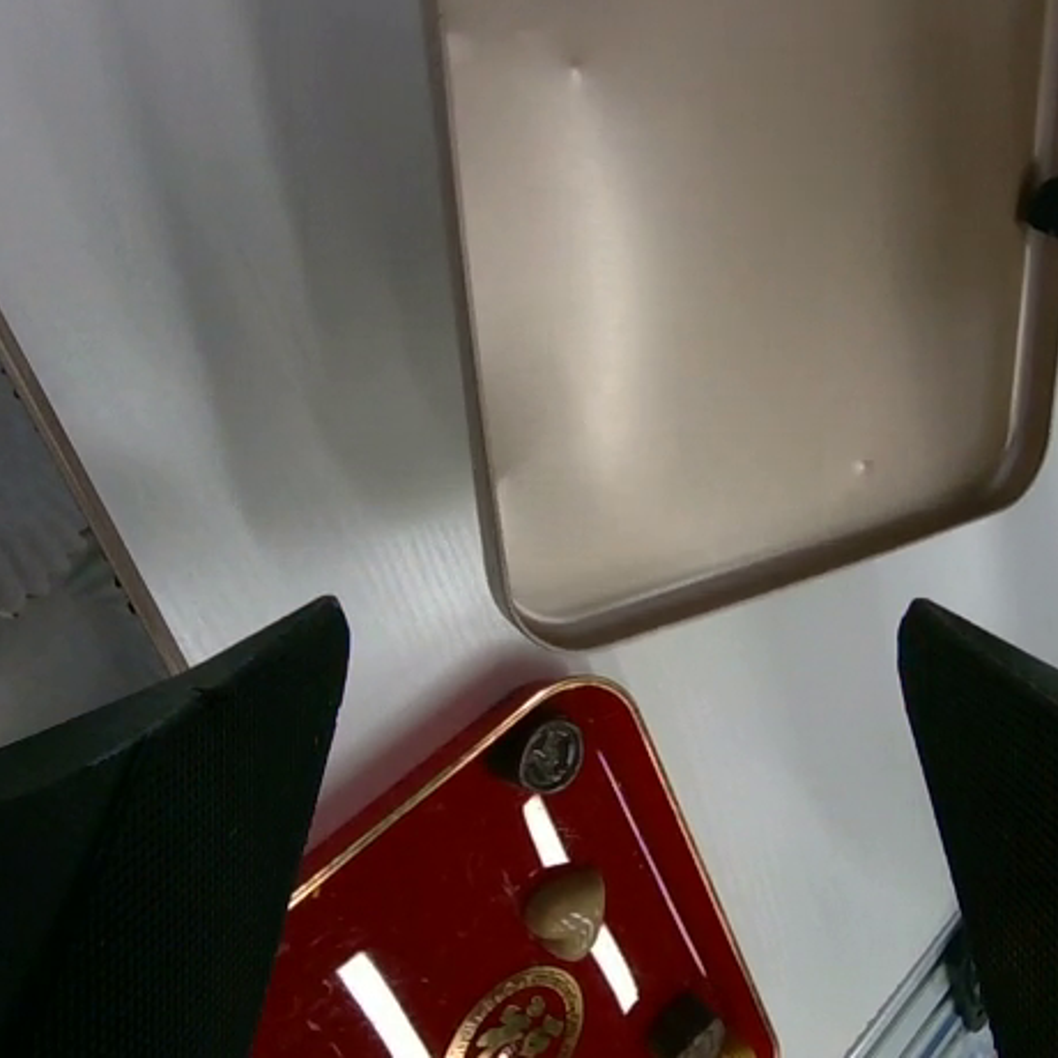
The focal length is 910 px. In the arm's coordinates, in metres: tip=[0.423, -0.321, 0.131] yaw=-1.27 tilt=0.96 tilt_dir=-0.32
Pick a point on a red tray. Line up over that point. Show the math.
Red tray: at (422, 932)
Spot straight below the gripper: (350, 533)
Error right in the picture ≈ 0.017 m
Error up in the picture ≈ -0.123 m
Picture right, in the arm's axes = (cos(yaw), sin(yaw)) = (cos(-1.27), sin(-1.27)) = (0.296, -0.955)
Picture up, in the arm's axes = (-sin(yaw), cos(yaw)) = (0.955, 0.296)
Move = error right · picture right + error up · picture up = 0.017 · (0.296, -0.955) + (-0.123) · (0.955, 0.296) = (-0.112, -0.053) m
Target = tip + move = (0.423, -0.321) + (-0.112, -0.053) = (0.311, -0.374) m
Distance to move = √((-0.112)² + (-0.053)²) = 0.124 m
Lined up before moving (within 0.02 m)? 0.124 ≥ 0.02, so no
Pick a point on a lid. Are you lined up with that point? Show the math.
Lid: at (755, 277)
Spot straight below the gripper: (350, 533)
Error right in the picture ≈ 0.073 m
Error up in the picture ≈ 0.064 m
Picture right, in the arm's axes = (cos(yaw), sin(yaw)) = (cos(-1.27), sin(-1.27)) = (0.296, -0.955)
Picture up, in the arm's axes = (-sin(yaw), cos(yaw)) = (0.955, 0.296)
Move = error right · picture right + error up · picture up = 0.073 · (0.296, -0.955) + 0.064 · (0.955, 0.296) = (0.083, -0.051) m
Target = tip + move = (0.423, -0.321) + (0.083, -0.051) = (0.506, -0.372) m
Distance to move = √(0.083² + (-0.051)²) = 0.097 m
Lined up (within 0.02 m)? 0.097 ≥ 0.02, so no
